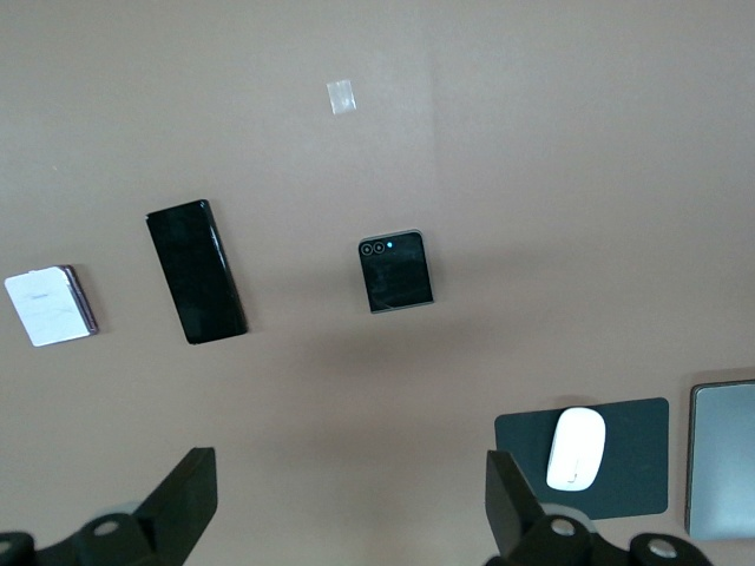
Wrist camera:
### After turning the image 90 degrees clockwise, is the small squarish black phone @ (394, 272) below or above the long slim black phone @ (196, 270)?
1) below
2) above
1

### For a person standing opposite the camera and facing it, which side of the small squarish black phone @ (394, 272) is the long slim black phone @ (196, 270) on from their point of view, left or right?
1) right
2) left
1

